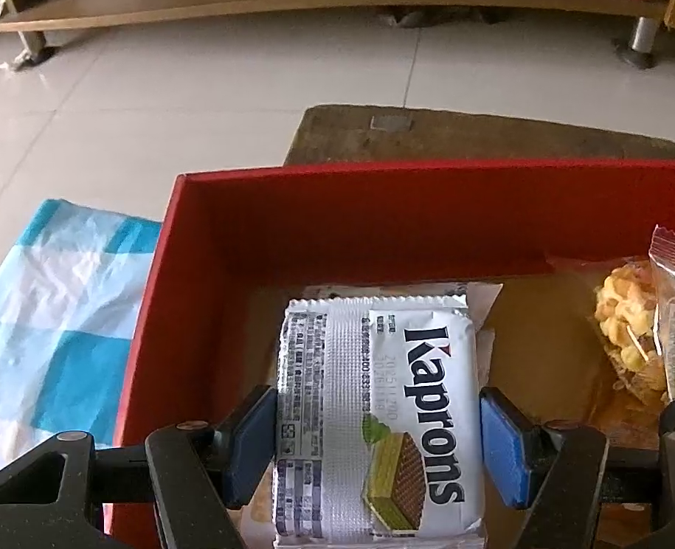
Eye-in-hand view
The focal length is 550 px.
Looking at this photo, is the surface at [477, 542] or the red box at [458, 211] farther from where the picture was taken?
The red box at [458, 211], I'd say.
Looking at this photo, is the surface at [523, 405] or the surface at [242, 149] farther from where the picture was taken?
The surface at [242, 149], I'd say.
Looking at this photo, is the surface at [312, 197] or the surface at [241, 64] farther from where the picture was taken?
The surface at [241, 64], I'd say.
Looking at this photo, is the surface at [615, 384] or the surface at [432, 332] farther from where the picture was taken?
The surface at [615, 384], I'd say.
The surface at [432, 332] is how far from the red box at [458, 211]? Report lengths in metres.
It comes to 0.102m.
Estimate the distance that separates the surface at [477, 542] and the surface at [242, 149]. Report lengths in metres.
Looks like 0.649m.
